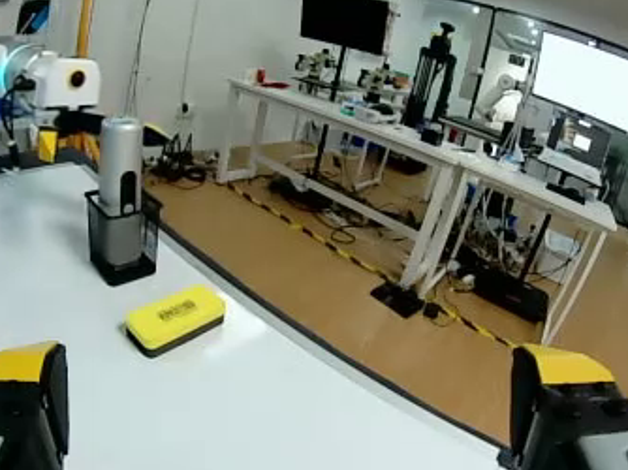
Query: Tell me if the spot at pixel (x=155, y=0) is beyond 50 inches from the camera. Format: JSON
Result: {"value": true}
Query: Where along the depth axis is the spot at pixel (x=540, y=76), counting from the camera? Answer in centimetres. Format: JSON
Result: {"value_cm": 170}
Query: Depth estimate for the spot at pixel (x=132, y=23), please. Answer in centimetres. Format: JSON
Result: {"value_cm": 216}
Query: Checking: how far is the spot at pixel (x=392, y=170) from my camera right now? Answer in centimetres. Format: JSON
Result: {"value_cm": 412}
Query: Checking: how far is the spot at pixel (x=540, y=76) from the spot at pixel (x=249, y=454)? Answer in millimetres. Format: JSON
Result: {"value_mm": 2109}
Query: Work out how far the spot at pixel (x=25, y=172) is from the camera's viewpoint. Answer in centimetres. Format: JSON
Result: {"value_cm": 61}
